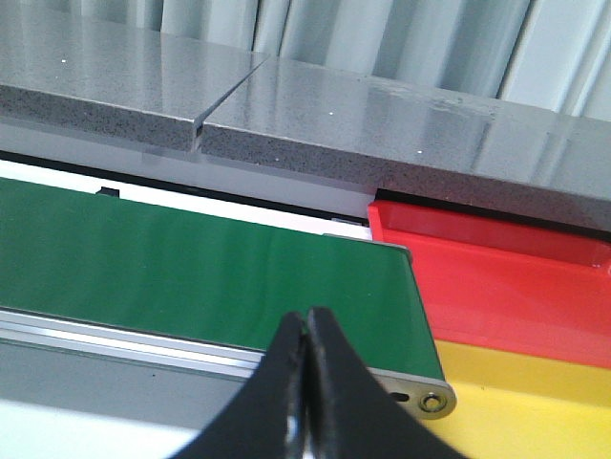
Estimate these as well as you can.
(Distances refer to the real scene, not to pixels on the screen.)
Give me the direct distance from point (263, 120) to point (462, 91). Roughly 664 mm.
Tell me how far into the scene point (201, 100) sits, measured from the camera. Maybe 599 mm.
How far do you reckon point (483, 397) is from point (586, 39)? It's about 919 mm.
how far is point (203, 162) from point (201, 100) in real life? Around 94 mm, point to point.
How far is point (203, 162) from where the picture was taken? Somewhere near 555 mm.
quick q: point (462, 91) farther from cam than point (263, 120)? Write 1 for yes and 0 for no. 1
